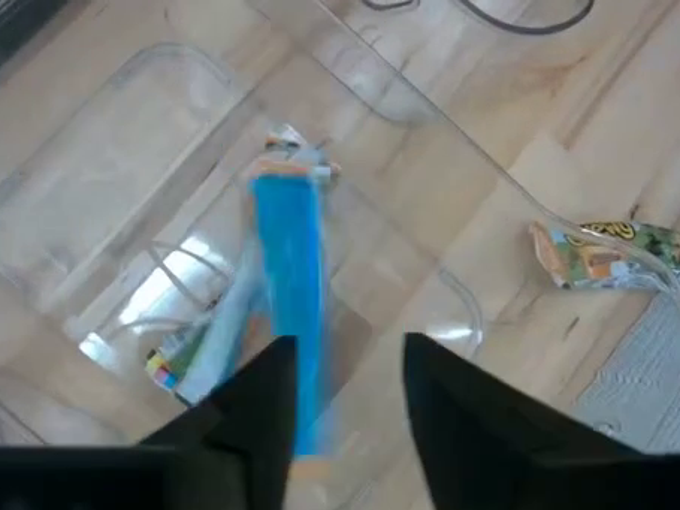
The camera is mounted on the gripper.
Would you agree or disagree with calling it a mistake to say the silver-blue bar at column 202, row 343 is left of the gripper from the camera's view?

Disagree

If the gripper and the silver-blue bar at column 202, row 343 were listed in the camera's left-to-right order, would the silver-blue bar at column 202, row 343 come last?

No

